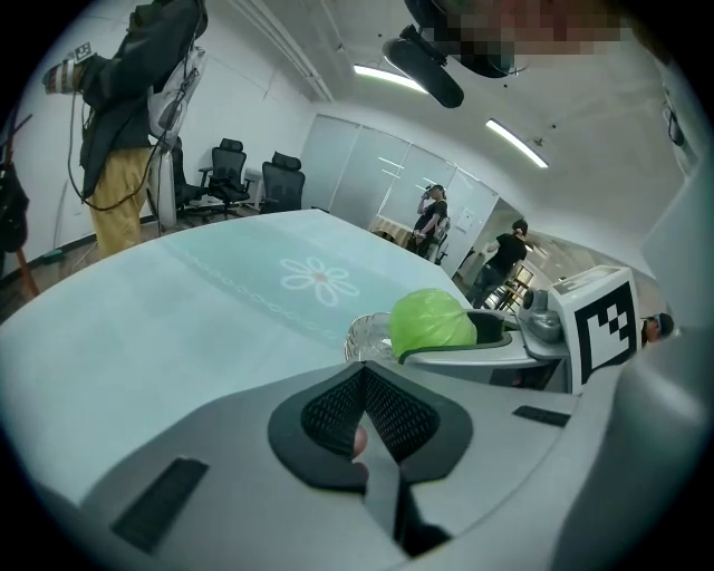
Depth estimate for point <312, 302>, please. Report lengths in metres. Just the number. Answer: 0.254
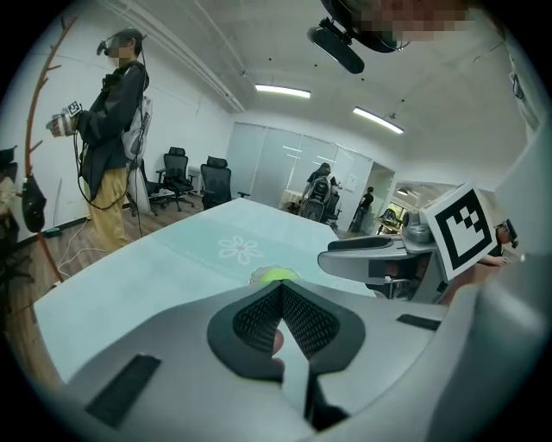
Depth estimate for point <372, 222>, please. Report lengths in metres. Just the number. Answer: 3.736
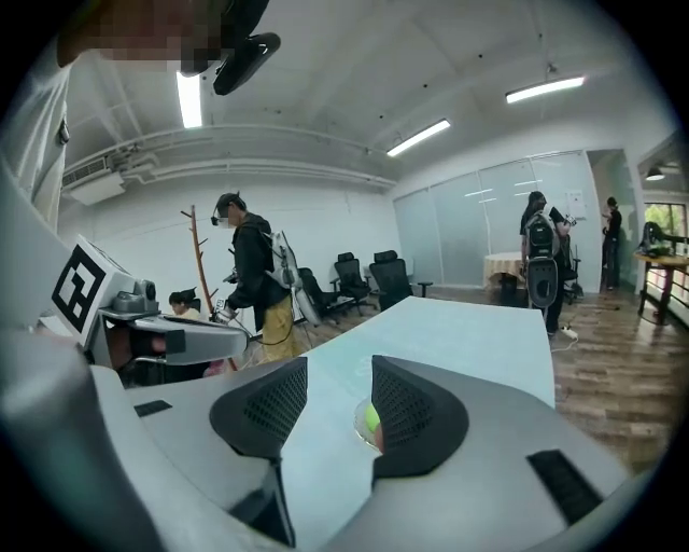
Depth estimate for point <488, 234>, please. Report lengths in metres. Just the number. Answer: 2.393
